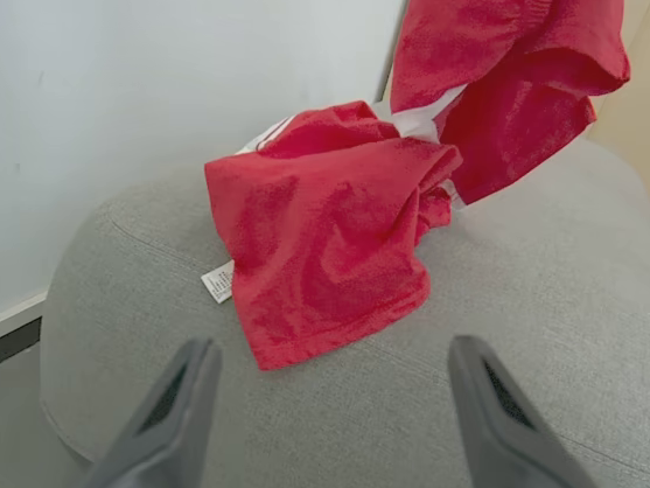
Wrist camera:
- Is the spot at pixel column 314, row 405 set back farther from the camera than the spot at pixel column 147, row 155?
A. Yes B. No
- B
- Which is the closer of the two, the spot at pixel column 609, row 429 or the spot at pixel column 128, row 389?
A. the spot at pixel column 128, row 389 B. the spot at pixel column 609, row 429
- B
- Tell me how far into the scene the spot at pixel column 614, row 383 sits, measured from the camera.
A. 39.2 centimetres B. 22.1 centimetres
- A
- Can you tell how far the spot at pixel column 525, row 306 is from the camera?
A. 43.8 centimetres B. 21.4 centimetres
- A
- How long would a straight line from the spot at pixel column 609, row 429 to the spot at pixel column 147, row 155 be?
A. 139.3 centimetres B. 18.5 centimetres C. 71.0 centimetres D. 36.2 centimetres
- C
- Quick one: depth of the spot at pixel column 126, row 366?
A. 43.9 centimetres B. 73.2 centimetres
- A
